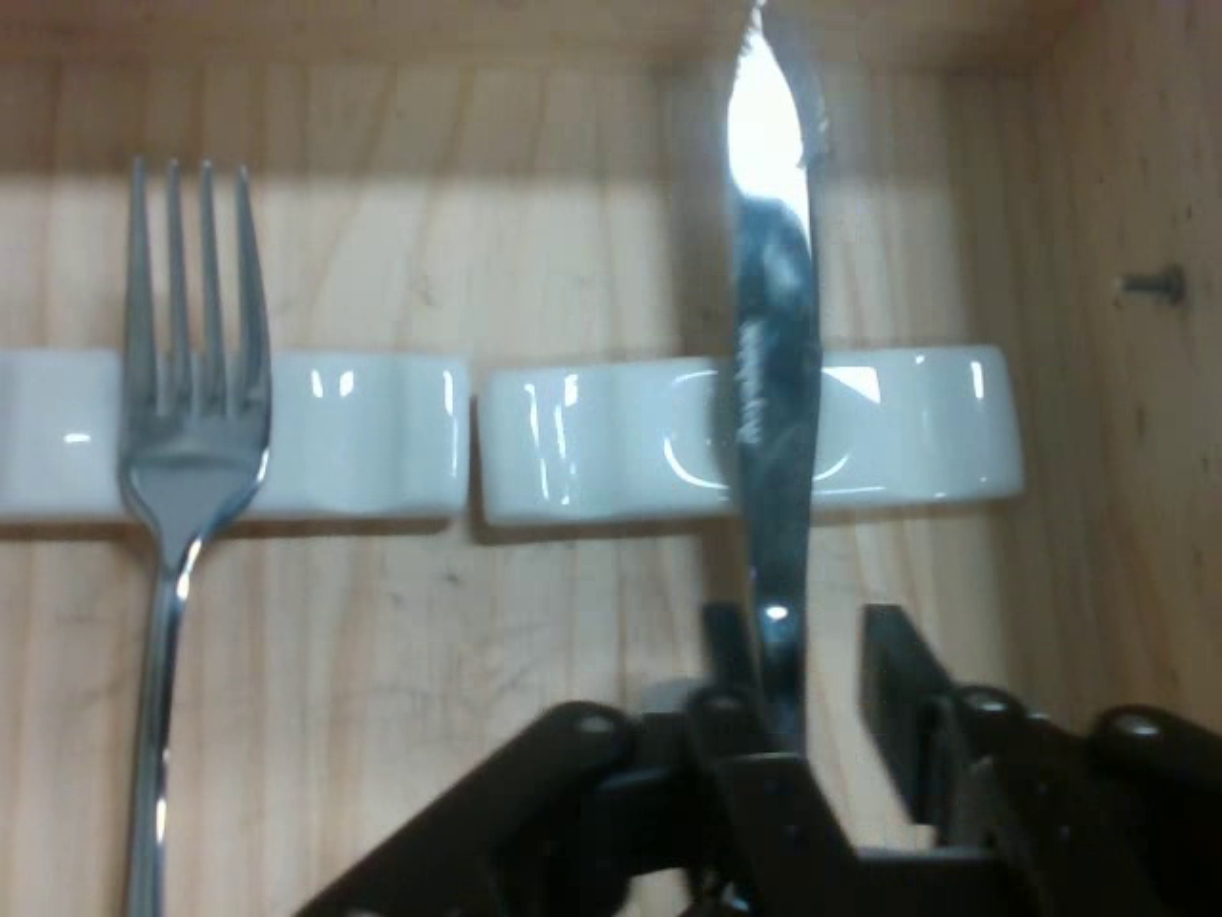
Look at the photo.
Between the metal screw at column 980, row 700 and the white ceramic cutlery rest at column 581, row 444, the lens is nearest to the metal screw.
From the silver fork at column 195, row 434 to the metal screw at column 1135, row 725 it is 16.8 centimeters.
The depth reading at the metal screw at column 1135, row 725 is 13.5 centimeters.
